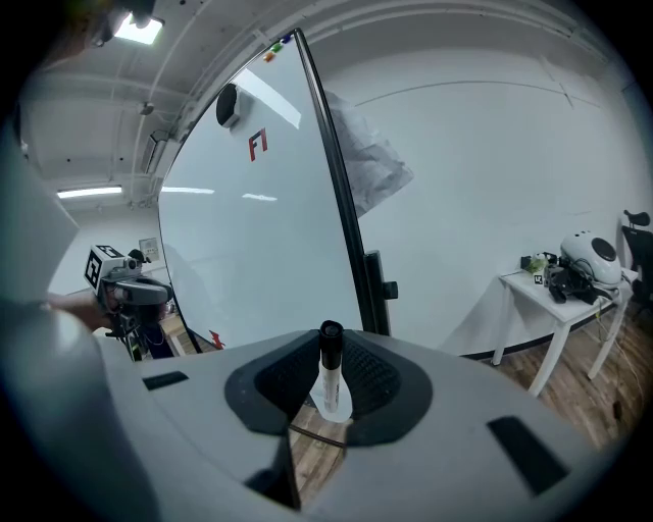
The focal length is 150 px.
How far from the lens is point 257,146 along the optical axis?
0.818 feet

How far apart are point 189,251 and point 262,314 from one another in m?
0.435

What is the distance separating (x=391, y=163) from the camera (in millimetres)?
197

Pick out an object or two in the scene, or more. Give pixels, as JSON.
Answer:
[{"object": "white marker", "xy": [327, 380]}, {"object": "black cap", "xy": [329, 333]}, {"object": "cup", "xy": [344, 405]}]

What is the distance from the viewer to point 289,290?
0.929 feet

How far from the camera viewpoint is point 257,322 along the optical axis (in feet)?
1.154

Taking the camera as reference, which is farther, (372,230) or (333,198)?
(372,230)

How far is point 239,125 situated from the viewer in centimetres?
26.0

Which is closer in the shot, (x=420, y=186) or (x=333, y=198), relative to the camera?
(x=333, y=198)

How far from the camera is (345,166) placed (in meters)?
0.217

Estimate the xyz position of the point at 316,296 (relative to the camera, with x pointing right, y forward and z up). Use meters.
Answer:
(-0.022, 0.259, -0.066)

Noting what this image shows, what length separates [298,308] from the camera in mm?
283

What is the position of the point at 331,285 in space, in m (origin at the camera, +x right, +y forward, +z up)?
(0.003, 0.243, -0.045)

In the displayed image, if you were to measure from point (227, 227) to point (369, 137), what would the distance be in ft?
1.167

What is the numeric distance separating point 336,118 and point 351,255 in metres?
0.222

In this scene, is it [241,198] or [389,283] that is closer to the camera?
[389,283]

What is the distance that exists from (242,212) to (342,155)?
0.767 feet

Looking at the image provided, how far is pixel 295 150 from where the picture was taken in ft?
0.724
